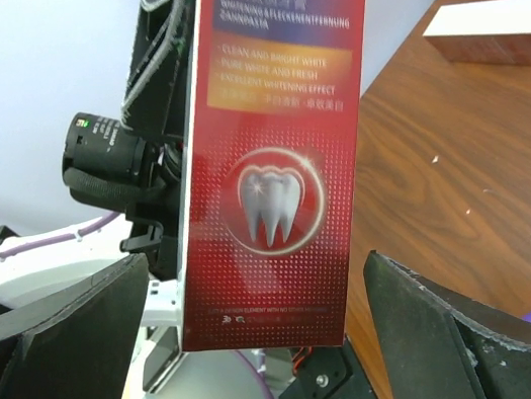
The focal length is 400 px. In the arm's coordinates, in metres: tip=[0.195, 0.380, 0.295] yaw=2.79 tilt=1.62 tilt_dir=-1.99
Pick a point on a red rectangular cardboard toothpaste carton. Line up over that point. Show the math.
Red rectangular cardboard toothpaste carton: pixel (271, 117)
Spot straight below the gripper: right of the image
Error right in the image ≈ 0.045 m (measured in the arm's xy plane; from this camera angle, the point appears left of the landing spot)
Error up in the image ≈ 0.017 m
Image right, in the arm's axes = (cos(yaw), sin(yaw)) = (cos(2.79), sin(2.79)) = (-0.939, 0.344)
Image up, in the arm's axes = (-sin(yaw), cos(yaw)) = (-0.344, -0.939)
Move = error right × image right + error up × image up = 0.045 × (-0.939, 0.344) + 0.017 × (-0.344, -0.939) = (-0.048, 0.000) m
Goal = tip + move = (0.195, 0.380) + (-0.048, 0.000) = (0.147, 0.380) m
Length of the move = √((-0.048)² + 0.000²) = 0.048 m
Lined up before the move (within 0.02 m)? 0.048 ≥ 0.02, so no
